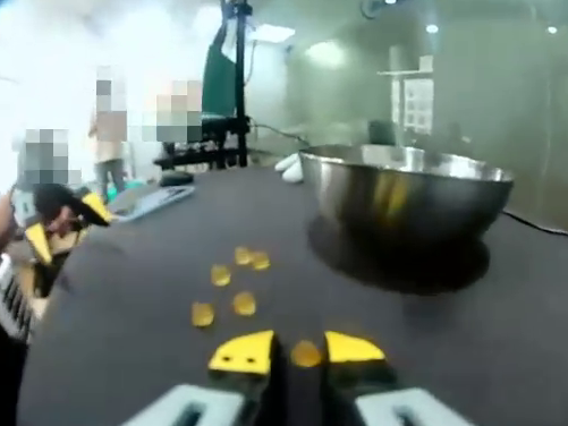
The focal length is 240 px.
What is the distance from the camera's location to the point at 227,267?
196 millimetres

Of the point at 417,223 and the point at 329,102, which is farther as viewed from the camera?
the point at 329,102

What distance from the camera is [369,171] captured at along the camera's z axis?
0.124 metres

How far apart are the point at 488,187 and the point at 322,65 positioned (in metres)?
0.886

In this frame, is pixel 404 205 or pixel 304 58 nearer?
pixel 404 205

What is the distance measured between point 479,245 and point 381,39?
24.43 inches

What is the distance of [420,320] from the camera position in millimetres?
123

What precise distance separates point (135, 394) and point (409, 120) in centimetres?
68.8

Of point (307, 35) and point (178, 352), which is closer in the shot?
point (178, 352)

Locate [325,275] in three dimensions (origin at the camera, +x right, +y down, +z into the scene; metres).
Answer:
(0.033, 0.050, 0.181)

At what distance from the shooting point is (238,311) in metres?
0.145

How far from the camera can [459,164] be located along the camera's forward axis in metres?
0.215

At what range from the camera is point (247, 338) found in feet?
0.328

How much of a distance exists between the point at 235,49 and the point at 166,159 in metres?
1.096

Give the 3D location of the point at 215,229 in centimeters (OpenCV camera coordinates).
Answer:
(-8.1, 1.9, 27.6)

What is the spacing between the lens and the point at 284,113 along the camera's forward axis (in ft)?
3.790

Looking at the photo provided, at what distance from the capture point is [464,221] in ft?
0.367

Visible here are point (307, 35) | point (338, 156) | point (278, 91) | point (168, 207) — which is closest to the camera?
point (338, 156)

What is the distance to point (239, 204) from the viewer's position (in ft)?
1.186

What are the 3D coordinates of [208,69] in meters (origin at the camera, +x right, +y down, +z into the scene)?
(-0.254, -0.470, 0.650)

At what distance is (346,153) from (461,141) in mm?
354

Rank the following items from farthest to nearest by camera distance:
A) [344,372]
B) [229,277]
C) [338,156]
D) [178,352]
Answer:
1. [338,156]
2. [229,277]
3. [178,352]
4. [344,372]

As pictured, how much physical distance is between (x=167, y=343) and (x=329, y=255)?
15.2cm
